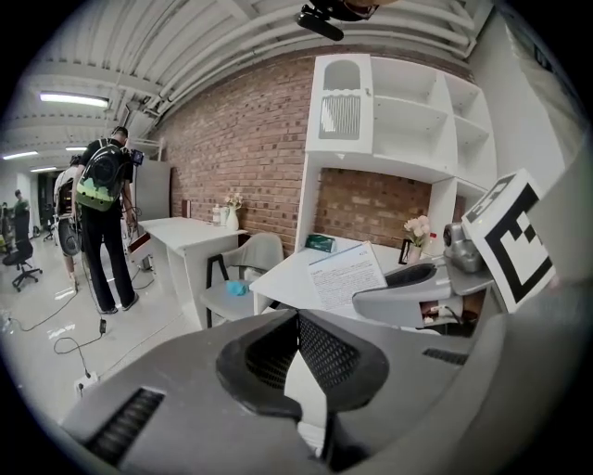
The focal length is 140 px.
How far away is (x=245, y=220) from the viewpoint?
120.1cm

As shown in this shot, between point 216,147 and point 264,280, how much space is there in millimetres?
1473

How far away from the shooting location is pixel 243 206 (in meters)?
1.18

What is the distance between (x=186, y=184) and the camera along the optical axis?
57.60 inches

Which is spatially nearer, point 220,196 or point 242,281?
point 242,281

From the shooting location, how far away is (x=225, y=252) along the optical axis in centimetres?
93.1

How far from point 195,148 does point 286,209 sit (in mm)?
1453

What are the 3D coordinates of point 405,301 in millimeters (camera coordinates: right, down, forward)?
(89, 53, 92)

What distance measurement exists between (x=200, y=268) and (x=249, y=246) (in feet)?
1.23

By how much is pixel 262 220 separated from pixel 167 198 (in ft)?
5.50

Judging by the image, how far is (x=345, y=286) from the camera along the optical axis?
155 millimetres

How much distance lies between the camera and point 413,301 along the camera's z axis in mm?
86

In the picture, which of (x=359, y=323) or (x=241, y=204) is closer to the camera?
(x=359, y=323)

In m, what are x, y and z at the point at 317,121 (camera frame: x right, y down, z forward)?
(0.099, -0.550, 0.553)

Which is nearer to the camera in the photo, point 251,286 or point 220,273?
point 251,286

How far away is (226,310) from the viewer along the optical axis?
65.2 centimetres

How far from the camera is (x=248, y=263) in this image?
101.7 centimetres

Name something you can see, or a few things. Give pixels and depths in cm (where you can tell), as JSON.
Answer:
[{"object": "chair", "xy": [249, 264], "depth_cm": 101.9}, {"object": "green backpack", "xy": [97, 184]}]
